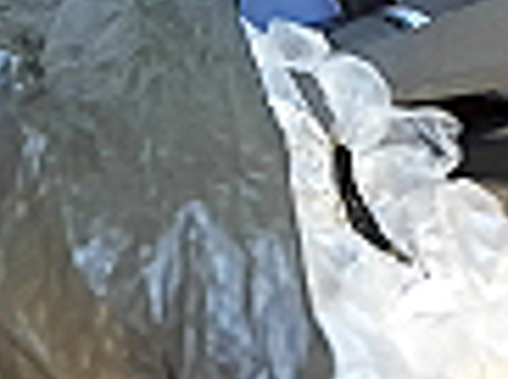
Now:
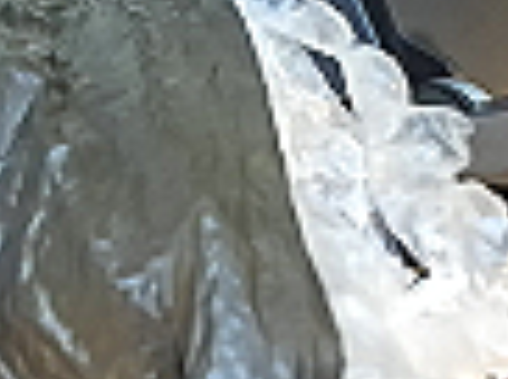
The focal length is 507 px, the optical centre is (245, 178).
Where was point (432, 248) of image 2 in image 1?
moved
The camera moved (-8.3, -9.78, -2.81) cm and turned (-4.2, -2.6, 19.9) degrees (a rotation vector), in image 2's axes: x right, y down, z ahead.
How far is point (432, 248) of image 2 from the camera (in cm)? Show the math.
Same point in image 1: it moved, so can't triangulate
Estimated depth ≈ 16.0 cm
